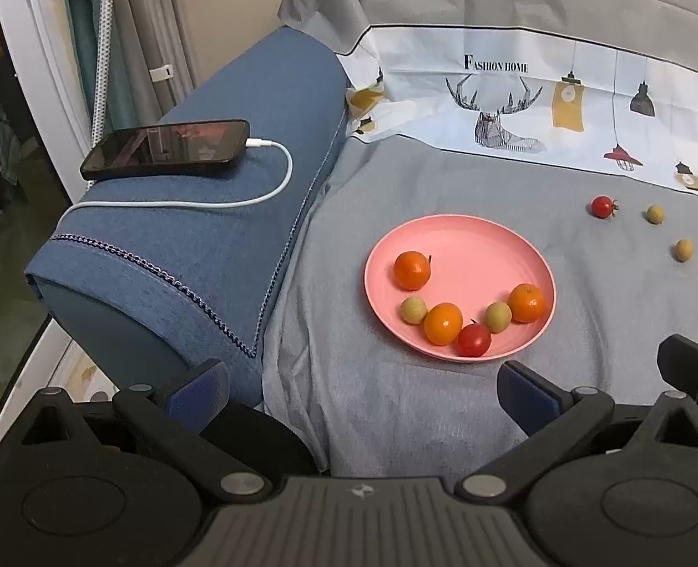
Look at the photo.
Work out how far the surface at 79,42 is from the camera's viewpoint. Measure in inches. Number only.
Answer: 25.2
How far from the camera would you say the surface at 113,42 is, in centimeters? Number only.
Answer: 63.8
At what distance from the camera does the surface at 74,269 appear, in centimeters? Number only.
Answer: 25.3
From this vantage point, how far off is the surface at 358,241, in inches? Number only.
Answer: 18.6
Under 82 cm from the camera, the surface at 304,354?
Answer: Yes
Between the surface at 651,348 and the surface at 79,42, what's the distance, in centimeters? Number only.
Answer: 112.2
